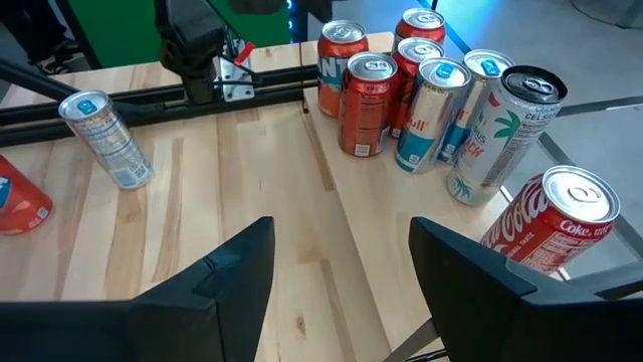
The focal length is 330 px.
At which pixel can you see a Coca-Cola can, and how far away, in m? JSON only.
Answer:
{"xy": [553, 217], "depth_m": 0.243}

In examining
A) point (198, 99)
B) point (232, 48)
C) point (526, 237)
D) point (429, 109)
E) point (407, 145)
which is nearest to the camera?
point (526, 237)

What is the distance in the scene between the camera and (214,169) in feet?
1.582

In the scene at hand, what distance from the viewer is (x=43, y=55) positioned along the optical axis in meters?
1.808

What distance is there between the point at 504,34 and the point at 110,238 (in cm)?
272.7

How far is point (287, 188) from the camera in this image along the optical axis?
0.459 metres

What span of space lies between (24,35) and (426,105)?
2.248 meters

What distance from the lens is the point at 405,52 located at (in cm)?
36.9

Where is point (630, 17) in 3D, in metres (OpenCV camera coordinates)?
(2.253, -1.156, 2.341)

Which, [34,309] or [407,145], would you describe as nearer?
[34,309]

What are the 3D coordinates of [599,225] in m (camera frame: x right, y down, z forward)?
(0.202, 0.035, 0.232)

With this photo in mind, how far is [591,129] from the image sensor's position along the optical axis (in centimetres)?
171.8

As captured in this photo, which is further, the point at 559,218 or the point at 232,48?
the point at 232,48

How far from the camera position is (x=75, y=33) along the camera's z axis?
4.301ft

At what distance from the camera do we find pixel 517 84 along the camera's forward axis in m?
0.281

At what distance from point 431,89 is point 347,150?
13.9 cm

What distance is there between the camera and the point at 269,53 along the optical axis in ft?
2.206

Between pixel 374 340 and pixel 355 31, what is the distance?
354 mm
